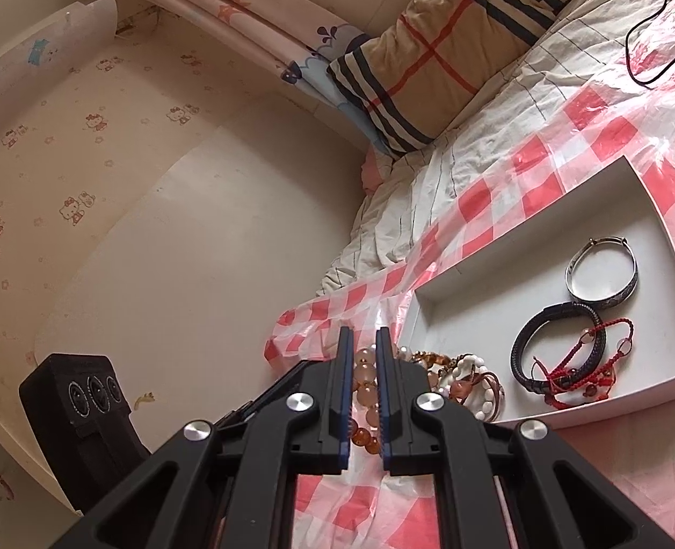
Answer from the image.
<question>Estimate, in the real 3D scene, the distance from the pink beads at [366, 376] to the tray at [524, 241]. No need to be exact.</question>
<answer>Around 0.24 metres</answer>
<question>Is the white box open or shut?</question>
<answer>Open</answer>
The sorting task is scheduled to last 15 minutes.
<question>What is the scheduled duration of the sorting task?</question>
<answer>15 minutes</answer>
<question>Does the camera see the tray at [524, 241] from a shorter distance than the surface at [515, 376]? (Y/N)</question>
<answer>N</answer>
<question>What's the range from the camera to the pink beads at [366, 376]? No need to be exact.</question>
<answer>Around 0.11 metres</answer>
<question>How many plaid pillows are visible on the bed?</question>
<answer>One</answer>
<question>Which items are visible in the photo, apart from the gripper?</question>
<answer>Bracelets, a white box, a checked cloth, a pillow, bedding, a curtain and a dark cable</answer>
